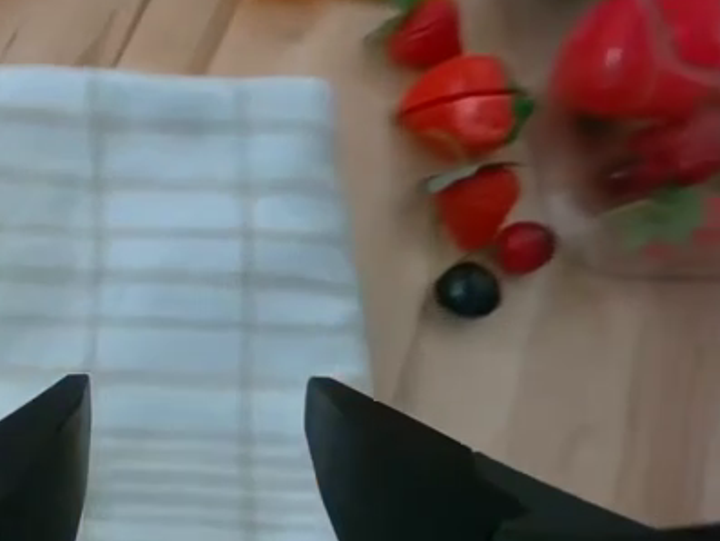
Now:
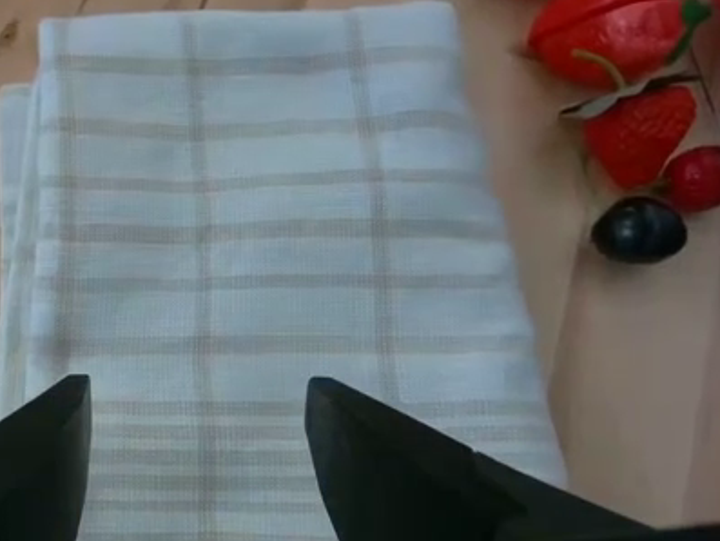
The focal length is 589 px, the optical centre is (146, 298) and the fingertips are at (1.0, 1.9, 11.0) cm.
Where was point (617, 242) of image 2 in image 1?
[450, 300]
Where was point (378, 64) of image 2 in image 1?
[259, 133]
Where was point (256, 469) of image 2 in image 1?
[134, 486]
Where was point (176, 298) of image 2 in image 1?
[69, 334]
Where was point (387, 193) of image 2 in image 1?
[257, 250]
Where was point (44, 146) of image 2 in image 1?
out of view
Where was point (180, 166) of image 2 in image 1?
[80, 214]
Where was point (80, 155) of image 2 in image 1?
out of view
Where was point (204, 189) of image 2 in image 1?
[100, 237]
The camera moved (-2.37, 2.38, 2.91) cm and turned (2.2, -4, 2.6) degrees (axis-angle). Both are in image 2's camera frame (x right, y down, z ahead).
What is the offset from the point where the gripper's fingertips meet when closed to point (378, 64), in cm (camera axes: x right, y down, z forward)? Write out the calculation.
Match in image 1: (259, 133)
Lens distortion: small
Corrected for the turn = (259, 133) rotated by (-2.2, 4, -2.6) degrees = (294, 149)
Disparity in y = 149 - 64 = 85 px
Pixels from centre = 149 - 298 = -149 px
Depth = (focal length · move down - pixels from centre · move ahead) / disparity = (589 · 2.38 - (-149) · 2.91) / 85 = (1401.82 - (-433.59)) / 85 = 1835.41 / 85 = 21.6 cm
Right of the camera = (x - centre x) · depth / focal length = (378 - 146) · 21.6 / 589 = 8.5 cm
Down from the camera = (y - centre y) · depth / focal length = (64 - 298) · 21.6 / 589 = -8.6 cm
Offset = (right, down, depth) - fingertips = (8.5, -8.6, 21.6) - (1.0, 1.9, 11.0) = (7.5, -10.5, 10.6) cm
Would closing now pinch that exact spot? no
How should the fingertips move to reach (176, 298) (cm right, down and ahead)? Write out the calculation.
Match in image 1: (69, 334)
Lens distortion: small
Corrected for the turn = (69, 334) rotated by (-2.2, 4, -2.6) degrees = (113, 359)
Disparity in x = 113 - 176 = -63 px
Pixels from centre = 113 - 146 = -33 px
Depth = (focal length · move right - pixels from centre · move ahead) / disparity = (589 · (-2.37) - (-33) · 2.91) / (-63) = (-1395.93 - (-96.03)) / (-63) = -1299.9 / (-63) = 20.6 cm
Right of the camera = (x - centre x) · depth / focal length = (176 - 146) · 20.6 / 589 = 1.0 cm
Down from the camera = (y - centre y) · depth / focal length = (298 - 298) · 20.6 / 589 = 0.0 cm
Offset = (right, down, depth) - fingertips = (1.0, 0.0, 20.6) - (1.0, 1.9, 11.0) = (0.0, -1.9, 9.6) cm
Would closing now pinch that exact spot? no
